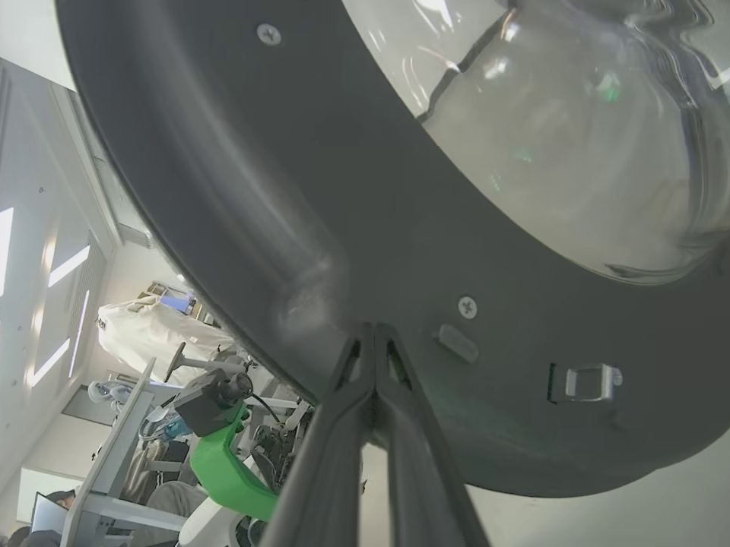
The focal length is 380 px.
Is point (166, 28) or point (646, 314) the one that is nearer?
point (166, 28)

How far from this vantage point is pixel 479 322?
14.8cm

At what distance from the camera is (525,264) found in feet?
0.536

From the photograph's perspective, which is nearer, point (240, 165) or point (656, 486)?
point (240, 165)

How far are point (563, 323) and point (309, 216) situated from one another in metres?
0.116

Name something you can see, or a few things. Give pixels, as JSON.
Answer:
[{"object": "metal latch", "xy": [592, 382]}]

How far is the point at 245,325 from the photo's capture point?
0.115 m

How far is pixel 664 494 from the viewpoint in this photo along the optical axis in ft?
1.470

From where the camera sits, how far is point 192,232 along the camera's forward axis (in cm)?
11.5

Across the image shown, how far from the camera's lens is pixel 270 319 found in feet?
0.388

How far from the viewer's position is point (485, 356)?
0.470 ft

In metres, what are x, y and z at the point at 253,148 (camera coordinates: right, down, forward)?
(-0.038, -0.042, 0.128)

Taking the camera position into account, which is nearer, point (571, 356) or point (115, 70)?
point (115, 70)

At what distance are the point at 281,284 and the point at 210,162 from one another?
0.152 feet

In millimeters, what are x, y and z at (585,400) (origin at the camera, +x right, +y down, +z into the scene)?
(90, 52, 154)

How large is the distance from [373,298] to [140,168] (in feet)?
0.275

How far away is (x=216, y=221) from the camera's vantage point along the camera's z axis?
12.1cm

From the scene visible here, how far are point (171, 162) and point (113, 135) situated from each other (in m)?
0.017
